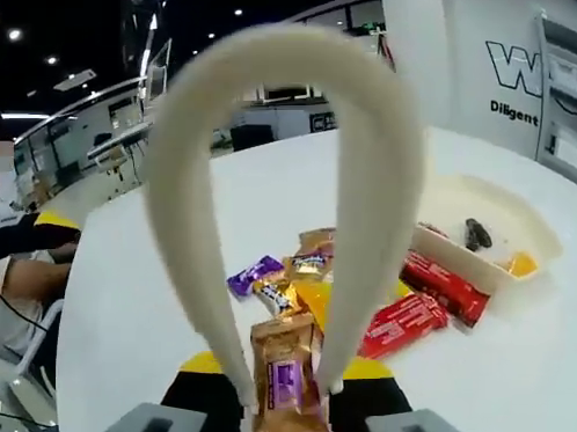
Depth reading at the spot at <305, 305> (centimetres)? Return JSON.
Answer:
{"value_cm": 15.4}
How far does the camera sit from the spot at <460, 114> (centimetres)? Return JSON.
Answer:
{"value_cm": 202.8}
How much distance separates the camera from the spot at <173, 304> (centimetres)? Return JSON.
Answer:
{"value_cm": 17.7}
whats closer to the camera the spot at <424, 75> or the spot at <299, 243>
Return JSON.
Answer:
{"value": "spot at <299, 243>"}
